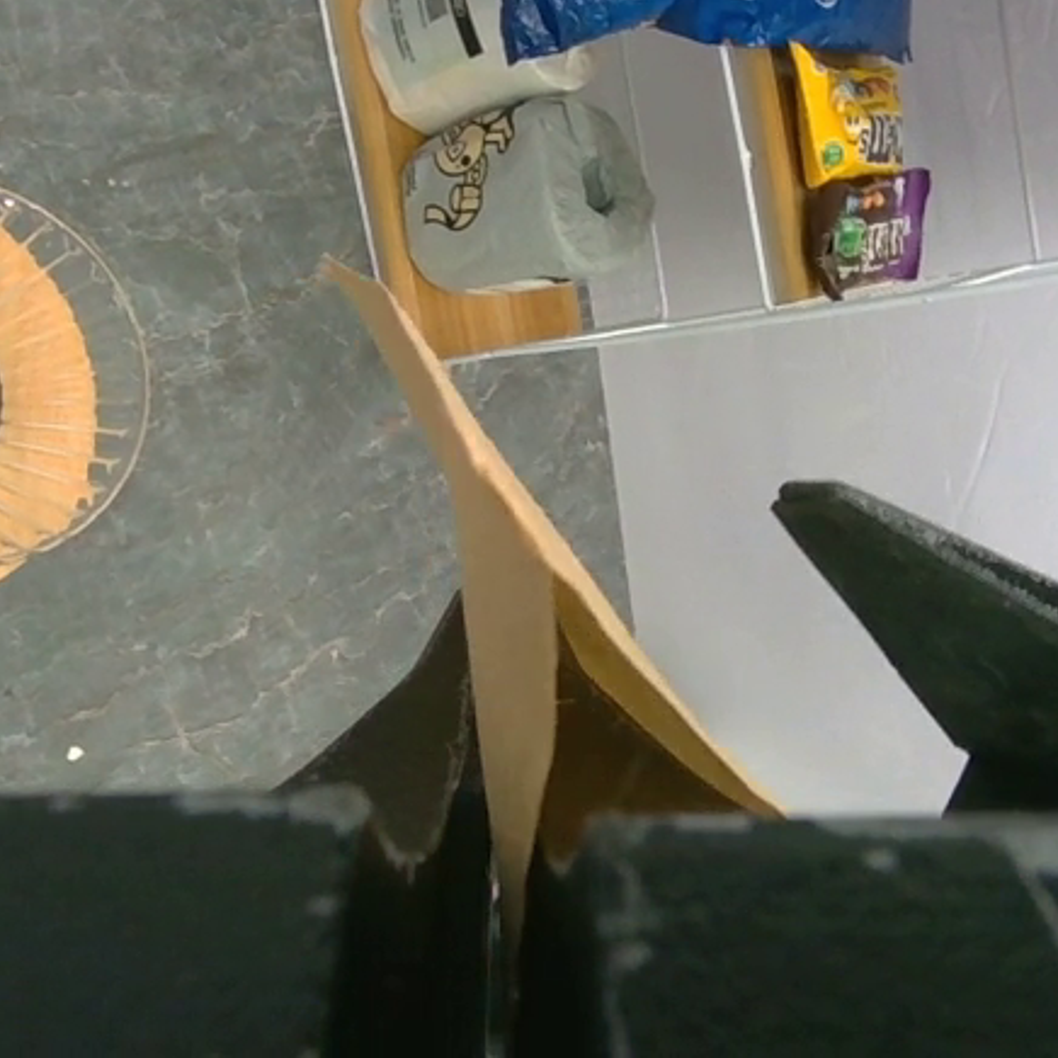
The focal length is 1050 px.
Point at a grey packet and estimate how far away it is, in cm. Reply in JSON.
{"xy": [527, 197], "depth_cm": 57.7}
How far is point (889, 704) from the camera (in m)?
0.765
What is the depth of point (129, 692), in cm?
49.4
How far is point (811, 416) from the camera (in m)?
0.754
